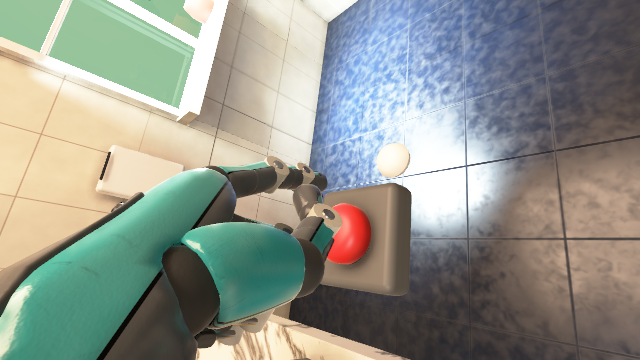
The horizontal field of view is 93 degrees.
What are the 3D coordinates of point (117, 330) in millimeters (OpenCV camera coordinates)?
(-27, 20, 41)

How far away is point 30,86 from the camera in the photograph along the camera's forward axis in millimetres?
1192

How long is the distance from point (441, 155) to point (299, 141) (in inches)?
38.85

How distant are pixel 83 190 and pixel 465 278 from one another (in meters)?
1.548

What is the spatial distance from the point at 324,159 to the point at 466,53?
3.186 feet

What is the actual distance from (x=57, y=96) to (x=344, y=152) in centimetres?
136.7

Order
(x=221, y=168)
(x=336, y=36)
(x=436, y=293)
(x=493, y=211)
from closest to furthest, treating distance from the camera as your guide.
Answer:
(x=221, y=168)
(x=493, y=211)
(x=436, y=293)
(x=336, y=36)

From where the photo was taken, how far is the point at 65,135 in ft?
4.075

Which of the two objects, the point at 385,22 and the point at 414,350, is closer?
the point at 414,350

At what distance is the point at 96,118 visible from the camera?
51.97 inches

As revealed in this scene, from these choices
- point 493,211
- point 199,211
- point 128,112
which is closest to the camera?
point 199,211

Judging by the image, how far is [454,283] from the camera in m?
1.168

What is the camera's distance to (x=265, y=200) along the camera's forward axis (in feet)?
5.979

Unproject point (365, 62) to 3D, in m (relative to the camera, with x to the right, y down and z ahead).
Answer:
(0.288, -0.744, 1.943)

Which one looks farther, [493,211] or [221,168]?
[493,211]

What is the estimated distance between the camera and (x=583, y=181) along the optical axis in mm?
963

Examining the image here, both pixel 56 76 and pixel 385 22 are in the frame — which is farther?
pixel 385 22

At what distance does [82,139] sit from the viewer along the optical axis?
1277mm

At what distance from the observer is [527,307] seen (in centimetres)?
98.1

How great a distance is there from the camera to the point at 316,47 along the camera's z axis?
230.5 cm

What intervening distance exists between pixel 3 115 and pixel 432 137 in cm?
171.1

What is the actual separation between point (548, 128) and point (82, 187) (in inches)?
70.61

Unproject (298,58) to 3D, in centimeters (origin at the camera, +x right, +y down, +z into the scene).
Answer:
(-15.2, -85.7, 216.5)
